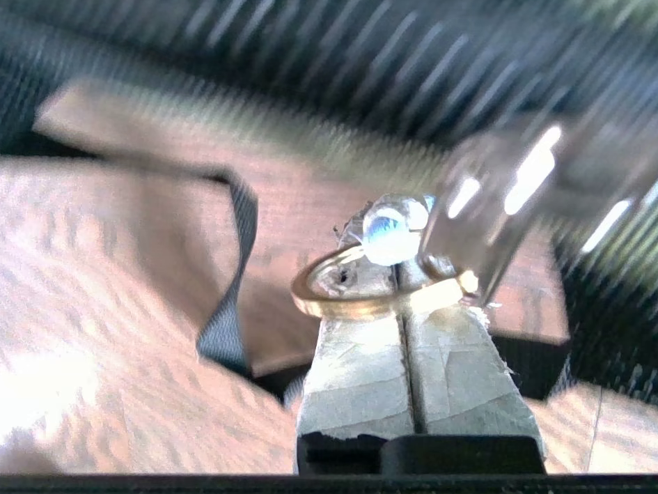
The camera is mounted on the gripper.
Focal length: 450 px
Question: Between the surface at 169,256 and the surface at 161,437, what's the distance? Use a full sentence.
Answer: The surface at 161,437 lies at a distance from the surface at 169,256 of about 5.6 in.

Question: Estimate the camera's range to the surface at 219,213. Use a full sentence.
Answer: In this image, the depth of the surface at 219,213 is roughly 9.9 in.

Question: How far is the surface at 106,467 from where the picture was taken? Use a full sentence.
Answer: The range from the camera to the surface at 106,467 is 14.8 in.

